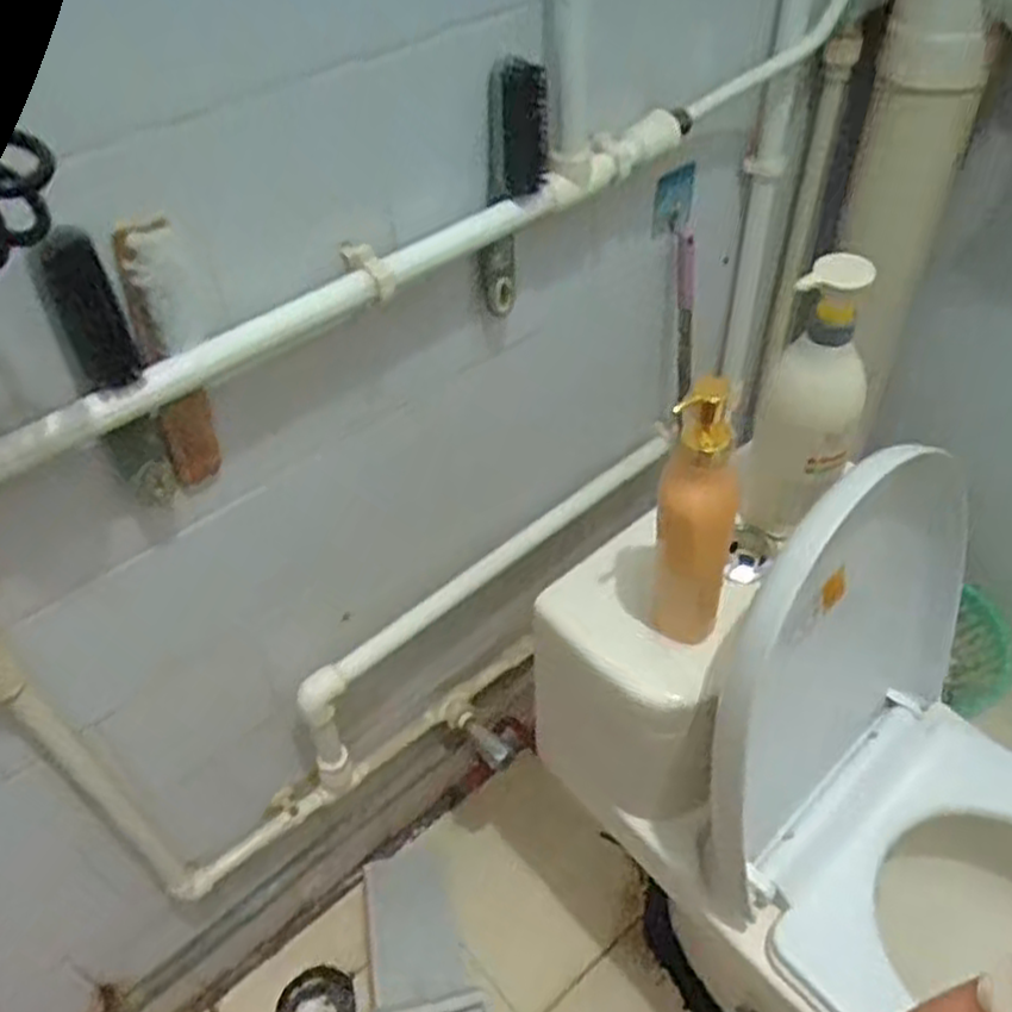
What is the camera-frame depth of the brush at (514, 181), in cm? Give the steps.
Edge pixels: (521, 57), (506, 317)
True size across the line of sight ≈ 21.5 cm
Size in the image = √((521 - 506)² + (317 - 57)²) = 260 px
Focal length ≈ 880 px
Depth = focal length × true size / size in the image = 880 × 21.5 / 260 = 72.8 cm
